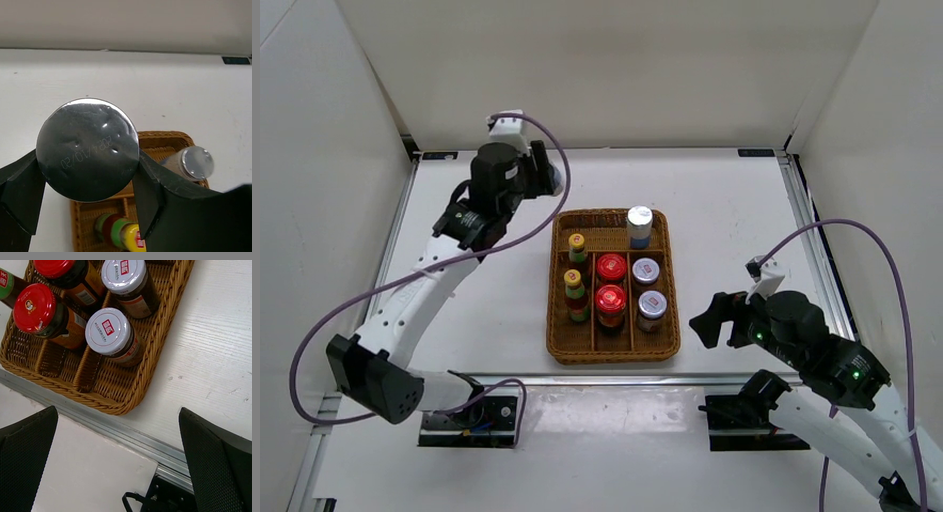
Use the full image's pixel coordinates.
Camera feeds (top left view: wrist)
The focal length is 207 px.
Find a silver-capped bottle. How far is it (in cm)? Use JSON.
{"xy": [86, 149], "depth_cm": 11.3}
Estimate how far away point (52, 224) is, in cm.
41.3
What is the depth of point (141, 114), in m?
0.55
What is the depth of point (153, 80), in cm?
59.9
